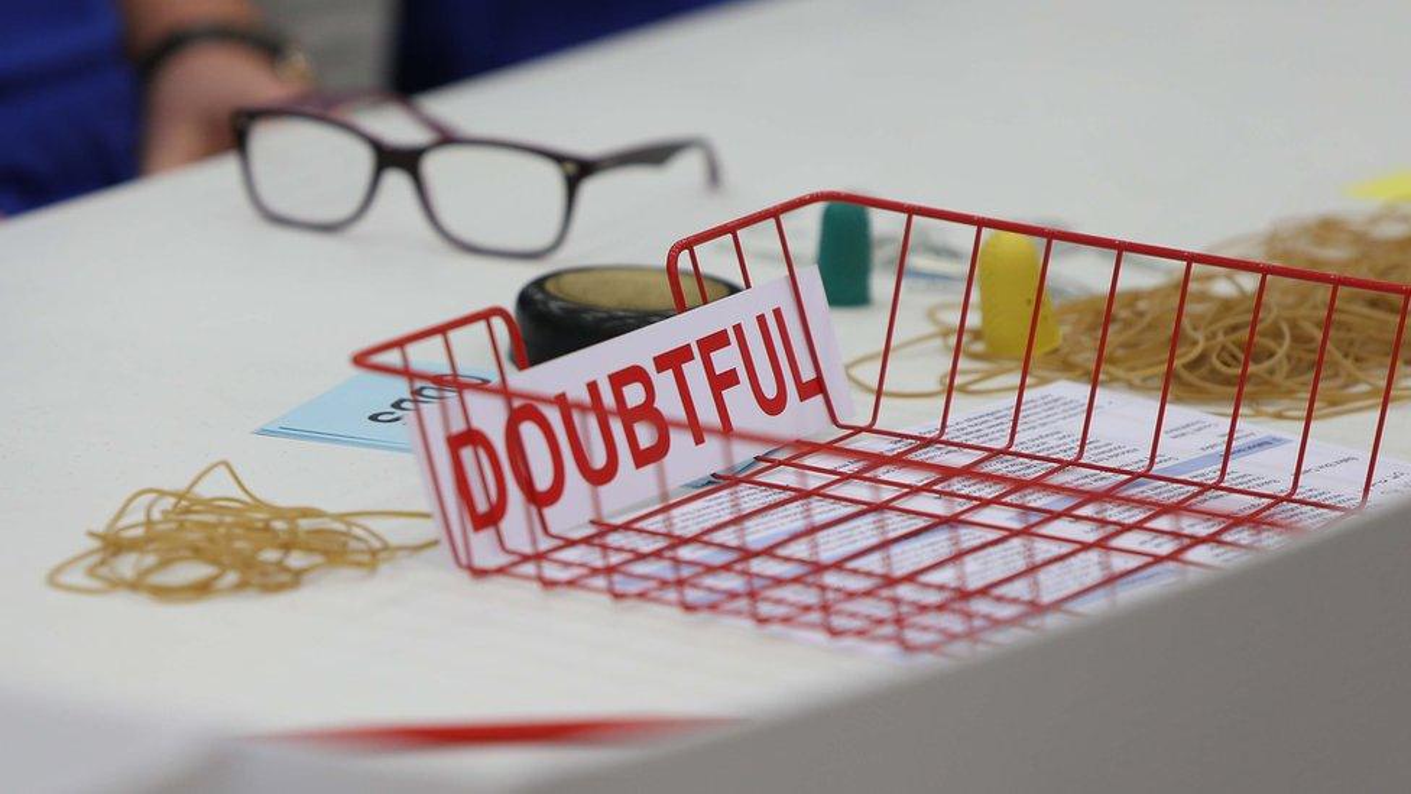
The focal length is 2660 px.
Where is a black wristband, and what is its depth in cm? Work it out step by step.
Pixel: (211, 35)
Edges: (138, 58), (286, 39)
Span in pixels = √((286 − 138)² + (58 − 39)²) = 149 px
True span ≈ 7.5 cm
Distance from the camera = focal length × true span / span in pixels = 2660 × 7.5 / 149 = 133.9 cm
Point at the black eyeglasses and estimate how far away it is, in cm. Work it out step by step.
Pixel: (444, 172)
Edges: (240, 159), (713, 185)
Span in pixels = √((713 − 240)² + (185 − 159)²) = 474 px
True span ≈ 18.2 cm
Distance from the camera = focal length × true span / span in pixels = 2660 × 18.2 / 474 = 102.1 cm
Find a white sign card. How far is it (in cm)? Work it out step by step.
Pixel: (633, 420)
Edges: (434, 498), (833, 333)
Span in pixels = √((833 − 434)² + (498 − 333)²) = 432 px
True span ≈ 11.2 cm
Distance from the camera = focal length × true span / span in pixels = 2660 × 11.2 / 432 = 69.0 cm
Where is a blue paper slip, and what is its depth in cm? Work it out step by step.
Pixel: (365, 412)
Edges: (258, 433), (492, 378)
Span in pixels = √((492 − 258)² + (433 − 378)²) = 240 px
True span ≈ 7.1 cm
Distance from the camera = focal length × true span / span in pixels = 2660 × 7.1 / 240 = 78.7 cm
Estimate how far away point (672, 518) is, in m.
0.691
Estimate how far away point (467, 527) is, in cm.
66.5
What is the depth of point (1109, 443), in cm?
74.2
